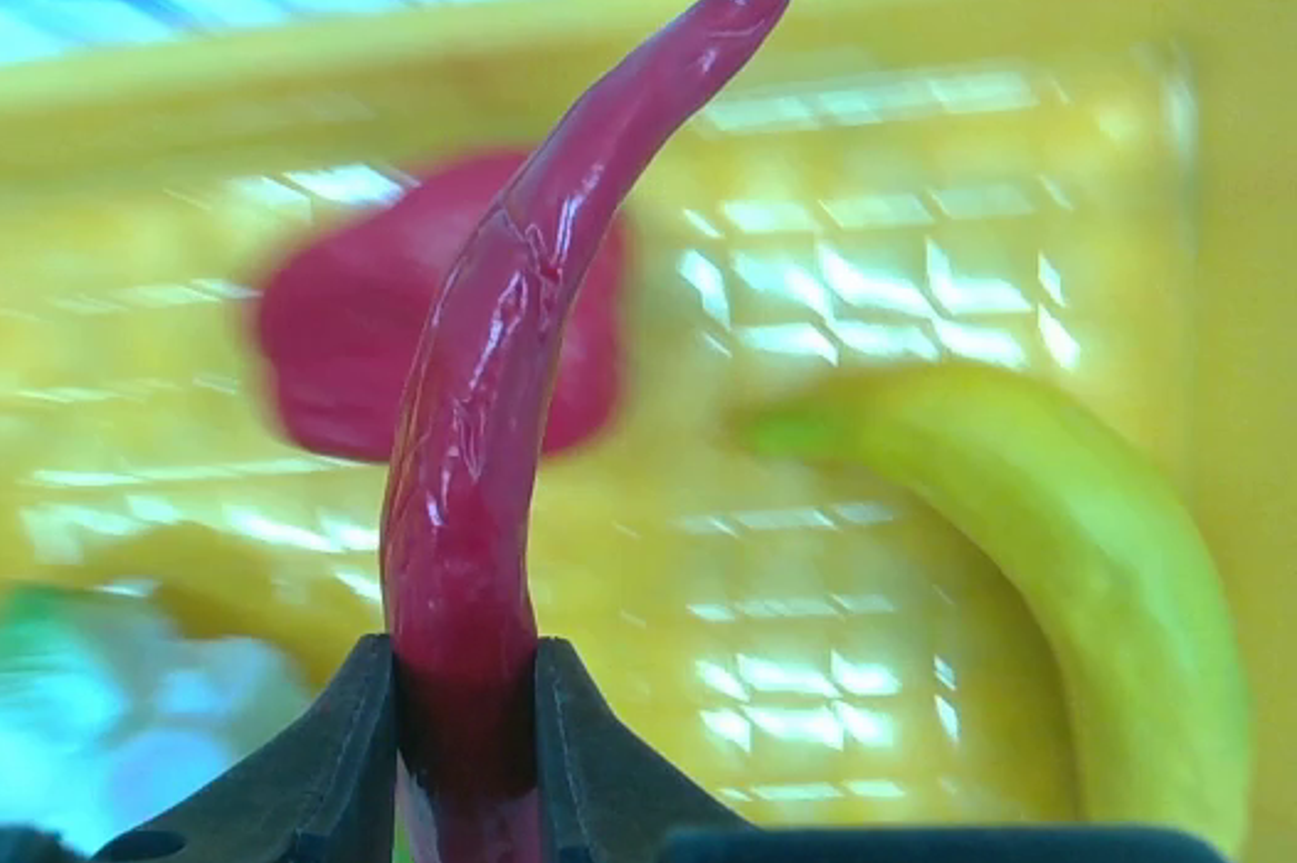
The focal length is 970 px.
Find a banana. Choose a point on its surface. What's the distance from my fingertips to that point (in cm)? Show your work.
Where the fingertips would meet: at (474, 658), depth ~ 14.9 cm
Banana: at (1051, 548), depth ~ 19.4 cm
Ahead = object depth - fingertip depth = 19.4 - 14.9 = 4.5 cm
Right of the fingertips ~ 11.5 cm
Down from the fingertips ~ -1.6 cm
Distance = sqrt(ahead**2 + right**2 + down**2) = sqrt(4.5**2 + 11.5**2 + (-1.6)**2) = 12.5 cm
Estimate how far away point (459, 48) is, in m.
0.193
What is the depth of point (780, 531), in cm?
26.4
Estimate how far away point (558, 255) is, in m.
0.119
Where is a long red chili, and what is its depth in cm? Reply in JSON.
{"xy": [479, 427], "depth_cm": 12.0}
